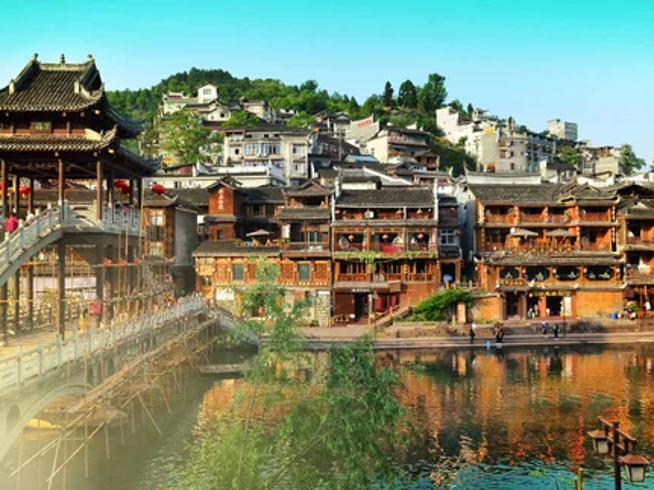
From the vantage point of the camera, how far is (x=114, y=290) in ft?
113

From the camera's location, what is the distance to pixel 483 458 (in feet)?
89.9

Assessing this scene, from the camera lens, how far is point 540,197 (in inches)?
2544

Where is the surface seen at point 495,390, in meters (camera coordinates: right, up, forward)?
(9.71, -8.40, 38.00)

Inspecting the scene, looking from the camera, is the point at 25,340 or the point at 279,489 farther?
the point at 25,340

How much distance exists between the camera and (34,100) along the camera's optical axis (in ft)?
99.1

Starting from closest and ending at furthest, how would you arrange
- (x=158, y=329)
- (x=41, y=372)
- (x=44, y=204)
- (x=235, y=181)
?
(x=41, y=372)
(x=158, y=329)
(x=44, y=204)
(x=235, y=181)

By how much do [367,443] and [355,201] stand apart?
46.6m

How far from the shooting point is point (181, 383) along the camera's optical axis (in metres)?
39.6

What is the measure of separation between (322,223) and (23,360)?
43045mm

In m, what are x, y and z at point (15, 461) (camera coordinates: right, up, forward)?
(-10.86, -7.58, 23.68)

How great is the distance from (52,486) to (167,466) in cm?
437

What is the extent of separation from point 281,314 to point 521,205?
50.7m

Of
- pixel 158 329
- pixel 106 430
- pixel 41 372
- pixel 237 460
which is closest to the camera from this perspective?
pixel 237 460

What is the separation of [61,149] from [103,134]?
2055mm

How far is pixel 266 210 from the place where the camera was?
7105cm

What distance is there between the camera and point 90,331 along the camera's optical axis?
24.6 metres

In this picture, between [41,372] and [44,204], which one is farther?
[44,204]

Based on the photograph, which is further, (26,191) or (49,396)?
(26,191)

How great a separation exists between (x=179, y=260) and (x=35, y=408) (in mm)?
43874

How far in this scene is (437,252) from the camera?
197 feet

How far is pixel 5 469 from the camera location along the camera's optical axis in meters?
17.7

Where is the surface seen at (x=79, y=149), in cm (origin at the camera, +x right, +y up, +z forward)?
(-1077, 417, 2945)
